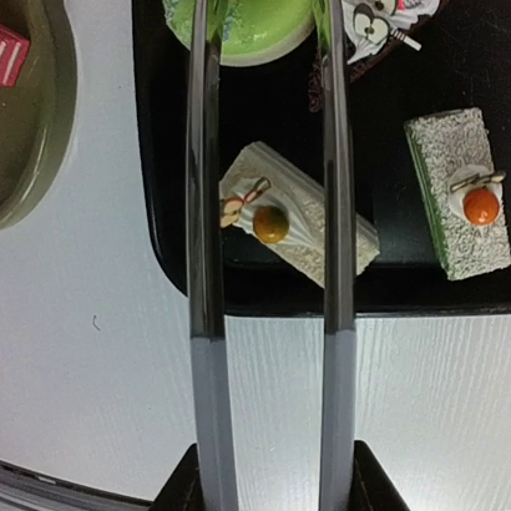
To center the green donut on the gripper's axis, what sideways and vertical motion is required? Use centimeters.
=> Left by 0.3 cm, up by 9.8 cm
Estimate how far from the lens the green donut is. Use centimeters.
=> 14.2 cm
